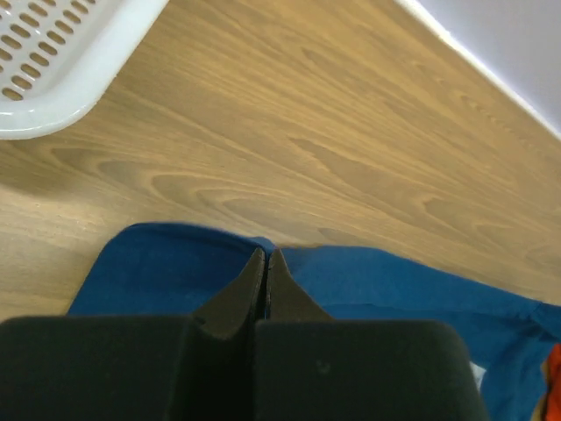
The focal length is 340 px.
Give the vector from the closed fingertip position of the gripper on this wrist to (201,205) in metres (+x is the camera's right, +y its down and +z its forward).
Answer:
(-0.056, -0.026, 0.115)

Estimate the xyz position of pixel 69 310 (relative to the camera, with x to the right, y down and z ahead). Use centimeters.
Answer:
(-13.3, 6.0, 21.3)

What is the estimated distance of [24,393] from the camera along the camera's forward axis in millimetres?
29

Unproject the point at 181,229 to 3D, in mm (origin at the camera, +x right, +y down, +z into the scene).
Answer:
(-75, 11, 253)

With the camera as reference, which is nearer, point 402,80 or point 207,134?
point 207,134

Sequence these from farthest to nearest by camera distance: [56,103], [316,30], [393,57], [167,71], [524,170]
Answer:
[524,170], [393,57], [316,30], [167,71], [56,103]

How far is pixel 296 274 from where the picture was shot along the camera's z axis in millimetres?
289

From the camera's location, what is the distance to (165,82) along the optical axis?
26.0cm

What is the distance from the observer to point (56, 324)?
1.31 inches

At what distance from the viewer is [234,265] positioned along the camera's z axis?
272mm

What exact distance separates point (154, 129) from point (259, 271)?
0.594ft

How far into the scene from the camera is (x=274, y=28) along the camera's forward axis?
1.042ft

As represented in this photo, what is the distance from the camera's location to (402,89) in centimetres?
40.3

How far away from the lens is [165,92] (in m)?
0.26

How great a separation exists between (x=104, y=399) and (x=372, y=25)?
0.44 metres

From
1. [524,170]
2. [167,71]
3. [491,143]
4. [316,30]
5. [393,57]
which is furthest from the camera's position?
[524,170]

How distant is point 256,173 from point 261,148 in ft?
0.07

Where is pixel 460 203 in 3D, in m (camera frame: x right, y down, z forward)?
(0.229, -0.015, 0.439)

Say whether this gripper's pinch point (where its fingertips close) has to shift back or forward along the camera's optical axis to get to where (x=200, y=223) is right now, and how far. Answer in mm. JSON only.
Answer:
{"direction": "forward", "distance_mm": 113}

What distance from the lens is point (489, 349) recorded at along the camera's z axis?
0.43 m

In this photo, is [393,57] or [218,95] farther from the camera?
[393,57]

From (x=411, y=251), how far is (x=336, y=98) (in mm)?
185

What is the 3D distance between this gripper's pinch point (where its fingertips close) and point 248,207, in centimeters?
14.0

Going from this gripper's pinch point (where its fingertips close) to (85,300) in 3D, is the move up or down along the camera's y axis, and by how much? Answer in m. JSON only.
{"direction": "down", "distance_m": 0.036}

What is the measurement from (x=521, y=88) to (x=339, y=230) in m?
0.45

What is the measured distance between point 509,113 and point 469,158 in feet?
0.49

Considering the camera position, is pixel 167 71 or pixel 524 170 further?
pixel 524 170
